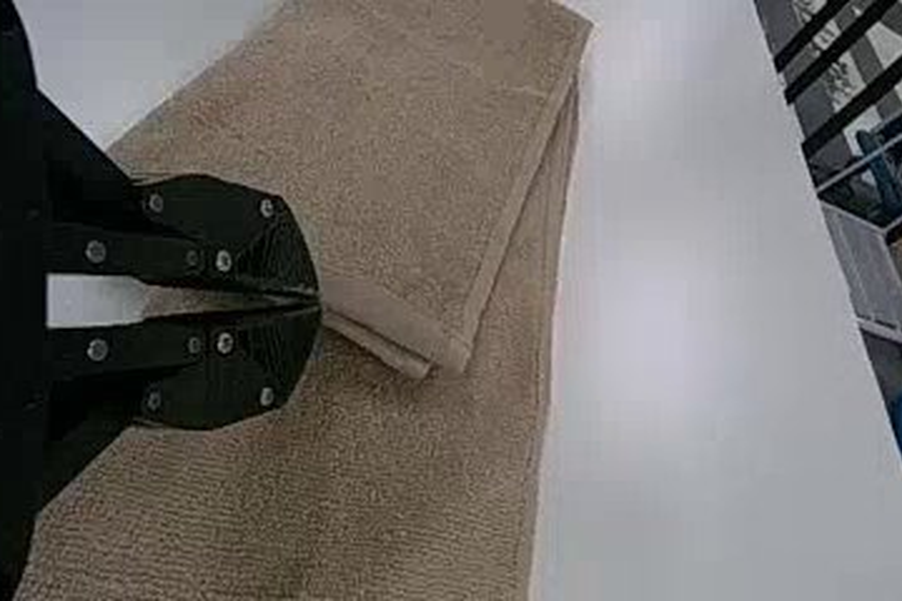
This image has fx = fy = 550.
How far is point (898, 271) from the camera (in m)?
2.084
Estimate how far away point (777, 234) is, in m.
0.415
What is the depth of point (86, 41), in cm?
25.4
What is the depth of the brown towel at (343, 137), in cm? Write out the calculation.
Actual span ≈ 16.6 cm
Endpoints: (195, 83), (519, 202)
Span in pixels = √((519 - 195)² + (202 - 83)²) = 345 px
Depth = focal length · actual span / span in pixels = 550 · 16.6 / 345 = 26.5 cm
